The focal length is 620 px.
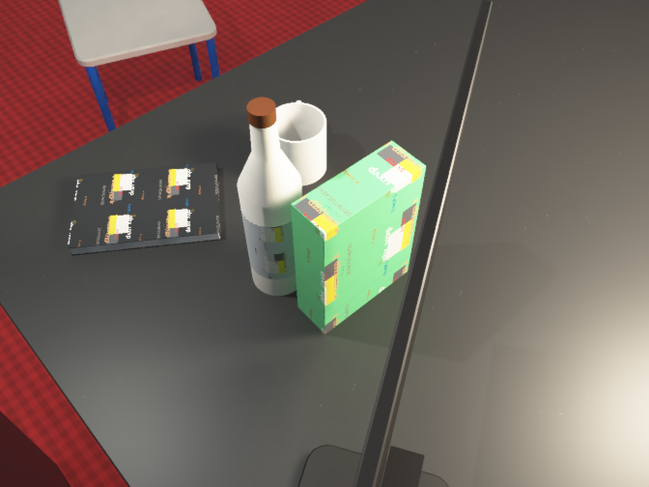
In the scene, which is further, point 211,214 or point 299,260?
point 211,214

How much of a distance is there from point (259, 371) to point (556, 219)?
506mm

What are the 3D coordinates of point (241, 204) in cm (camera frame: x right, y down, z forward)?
(-9.8, -4.6, 73.3)

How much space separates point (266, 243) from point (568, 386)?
1.381ft

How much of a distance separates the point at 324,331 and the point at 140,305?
0.256 meters

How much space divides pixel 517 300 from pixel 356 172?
0.316m

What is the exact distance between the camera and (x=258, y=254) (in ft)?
2.590

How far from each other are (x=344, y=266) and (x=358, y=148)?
36.1 centimetres

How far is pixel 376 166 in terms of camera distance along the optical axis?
710 mm

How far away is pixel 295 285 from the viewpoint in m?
0.851

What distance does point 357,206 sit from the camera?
67.3 cm

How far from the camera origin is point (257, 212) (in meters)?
0.719

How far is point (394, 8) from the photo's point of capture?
1.296 metres

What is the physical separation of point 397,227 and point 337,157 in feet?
0.971

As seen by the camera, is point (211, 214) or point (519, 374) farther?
point (211, 214)

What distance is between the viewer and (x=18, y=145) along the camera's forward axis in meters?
2.308

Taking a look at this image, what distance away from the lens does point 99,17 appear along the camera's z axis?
2.007 meters

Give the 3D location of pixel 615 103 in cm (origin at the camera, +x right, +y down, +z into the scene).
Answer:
(52.9, -25.4, 110.6)

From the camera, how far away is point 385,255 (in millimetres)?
792

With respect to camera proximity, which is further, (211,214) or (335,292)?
(211,214)

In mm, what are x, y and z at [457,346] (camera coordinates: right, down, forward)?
(175, 135, 806)
